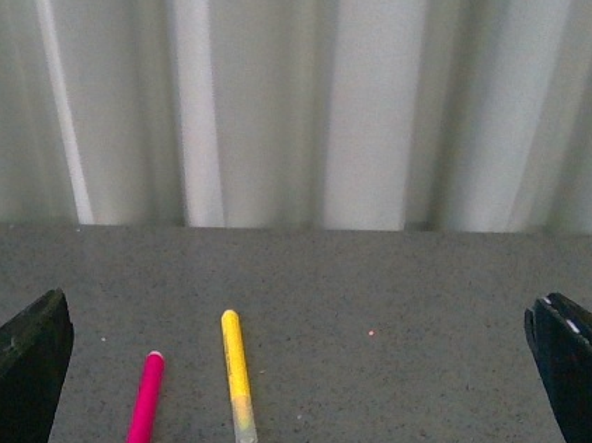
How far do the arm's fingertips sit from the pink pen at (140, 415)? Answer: 0.357 m
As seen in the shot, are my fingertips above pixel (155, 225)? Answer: no
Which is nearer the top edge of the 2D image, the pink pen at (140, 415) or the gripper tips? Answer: the gripper tips
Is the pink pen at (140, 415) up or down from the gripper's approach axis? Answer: down
